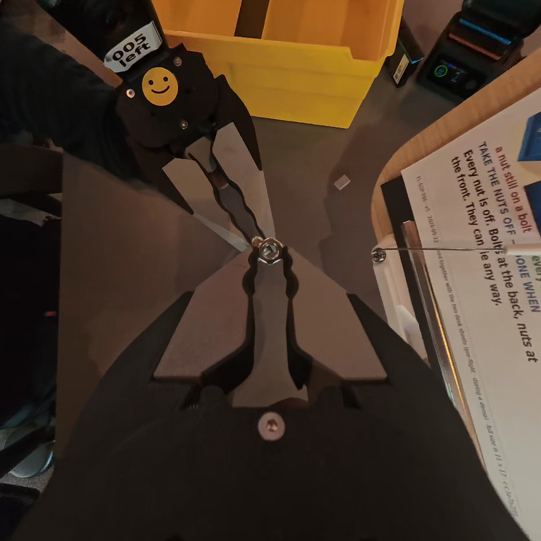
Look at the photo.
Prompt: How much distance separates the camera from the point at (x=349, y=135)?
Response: 286 mm.

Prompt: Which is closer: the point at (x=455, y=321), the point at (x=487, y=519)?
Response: The point at (x=487, y=519).

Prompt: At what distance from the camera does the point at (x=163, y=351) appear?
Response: 70 mm.

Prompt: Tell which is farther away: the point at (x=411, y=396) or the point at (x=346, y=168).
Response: The point at (x=346, y=168).

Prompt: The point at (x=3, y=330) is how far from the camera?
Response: 302 mm.

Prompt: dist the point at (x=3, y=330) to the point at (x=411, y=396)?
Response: 463 mm.

